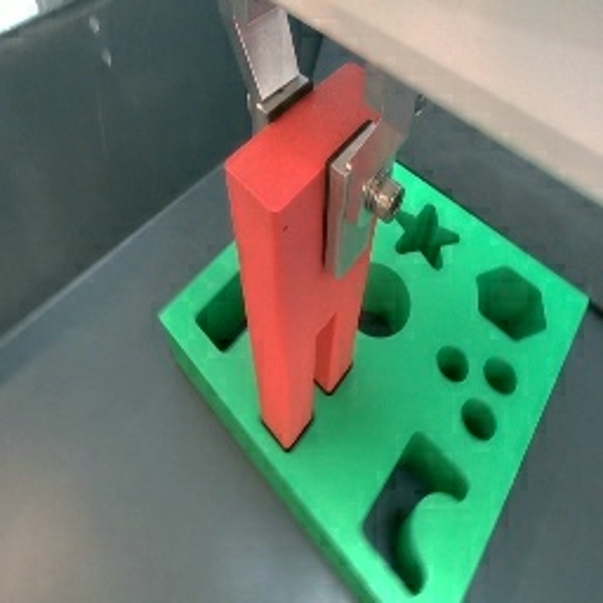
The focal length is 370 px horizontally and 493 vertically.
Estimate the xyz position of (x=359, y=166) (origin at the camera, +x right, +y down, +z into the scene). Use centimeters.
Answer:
(1.9, -3.0, 10.7)

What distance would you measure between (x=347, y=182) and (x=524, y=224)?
1.047 ft

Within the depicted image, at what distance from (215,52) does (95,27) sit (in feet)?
0.371

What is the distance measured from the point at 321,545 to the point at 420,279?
15.9 cm

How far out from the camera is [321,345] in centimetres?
20.3

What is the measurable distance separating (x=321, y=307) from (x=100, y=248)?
28.0 cm

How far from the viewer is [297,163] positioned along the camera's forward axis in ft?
0.362

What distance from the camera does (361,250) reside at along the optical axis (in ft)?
0.470

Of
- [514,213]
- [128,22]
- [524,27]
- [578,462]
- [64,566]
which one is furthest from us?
[514,213]

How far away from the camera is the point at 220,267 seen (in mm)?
286

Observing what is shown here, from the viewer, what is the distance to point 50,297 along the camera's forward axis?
1.090 ft

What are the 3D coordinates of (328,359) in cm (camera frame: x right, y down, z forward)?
(1.9, 2.4, 20.7)

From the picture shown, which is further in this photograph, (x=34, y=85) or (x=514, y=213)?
(x=514, y=213)

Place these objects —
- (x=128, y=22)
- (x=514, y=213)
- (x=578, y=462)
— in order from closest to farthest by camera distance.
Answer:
(x=578, y=462)
(x=128, y=22)
(x=514, y=213)

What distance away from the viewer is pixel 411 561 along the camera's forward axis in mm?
209

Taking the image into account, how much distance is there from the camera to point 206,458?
269mm

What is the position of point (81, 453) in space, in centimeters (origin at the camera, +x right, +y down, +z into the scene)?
(-15.8, 8.5, 27.0)

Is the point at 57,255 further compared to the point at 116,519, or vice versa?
the point at 57,255

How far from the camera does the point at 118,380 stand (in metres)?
0.297

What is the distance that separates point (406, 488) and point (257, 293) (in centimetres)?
18.4

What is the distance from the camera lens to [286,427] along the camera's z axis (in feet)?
0.662

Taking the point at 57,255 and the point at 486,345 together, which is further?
the point at 57,255

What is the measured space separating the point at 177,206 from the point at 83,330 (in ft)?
0.435
